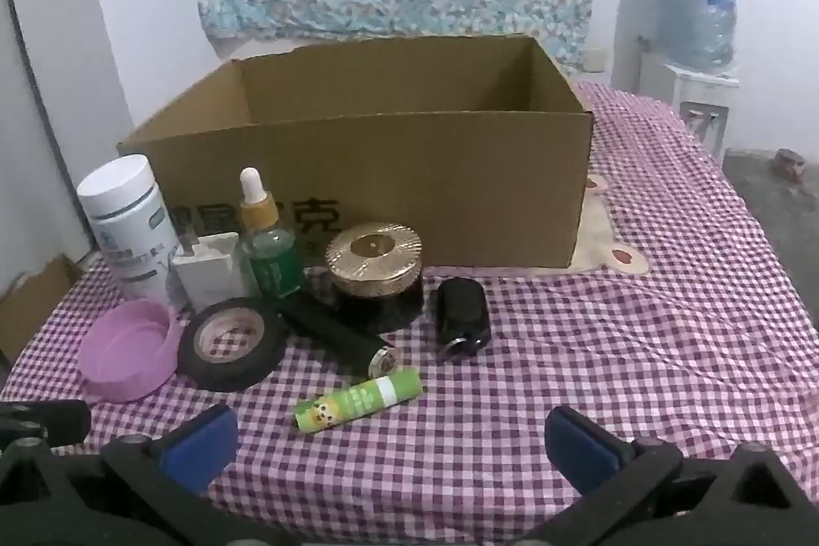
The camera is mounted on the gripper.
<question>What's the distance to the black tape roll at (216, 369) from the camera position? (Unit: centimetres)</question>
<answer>28.8 centimetres</answer>
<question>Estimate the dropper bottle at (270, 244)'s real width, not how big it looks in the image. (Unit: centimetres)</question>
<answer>3.0 centimetres</answer>
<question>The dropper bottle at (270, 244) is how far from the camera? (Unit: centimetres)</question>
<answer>29.6 centimetres</answer>
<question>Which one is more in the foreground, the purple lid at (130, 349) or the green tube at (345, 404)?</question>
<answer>the green tube</answer>
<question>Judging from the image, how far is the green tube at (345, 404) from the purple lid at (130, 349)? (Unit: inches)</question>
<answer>6.9 inches</answer>
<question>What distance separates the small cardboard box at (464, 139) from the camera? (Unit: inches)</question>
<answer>11.0 inches</answer>
